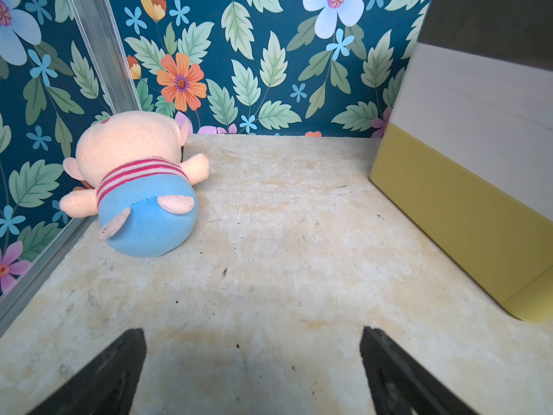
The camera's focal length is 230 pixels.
**Measure the straight-line distance from the point at (54, 41) to the point at (252, 300). (Unit: centimeters) Reply in plain English.**
Around 40.6 centimetres, point to point.

**Tell me how much more distant the point at (241, 120) is than the point at (429, 138). (Unit: centimeters) Reply in plain English.**
Estimated 20.6 centimetres.

**Estimate, in the real 3D scene, the distance from the point at (392, 346) to the point at (429, 138). (Unit: centimeters) Reply in plain English.**
Straight line: 21.2 centimetres.

**What's the z-distance of the point at (392, 346) from the camera? (Unit: centimeters) Reply in plain English.**
It's about 8.2 centimetres away.

**how far away is the point at (176, 253) from the point at (203, 74)
(Unit: centimeters) Reply in plain English.**
Around 30.9 centimetres, point to point.

**From the camera's viewpoint, is the point at (176, 253) closer in than the point at (252, 300)?**
No

